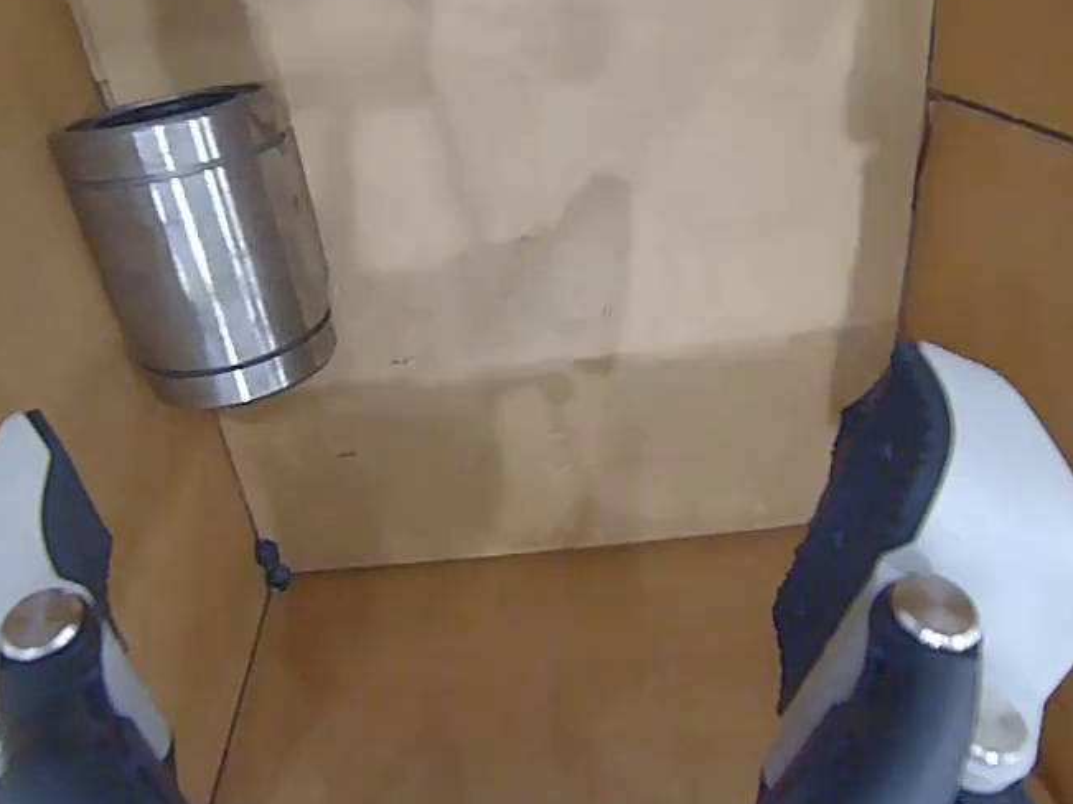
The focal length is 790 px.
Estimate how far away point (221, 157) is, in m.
0.170
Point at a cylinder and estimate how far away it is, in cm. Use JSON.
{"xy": [187, 193], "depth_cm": 17.1}
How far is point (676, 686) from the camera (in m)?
0.230
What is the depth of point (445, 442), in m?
0.259
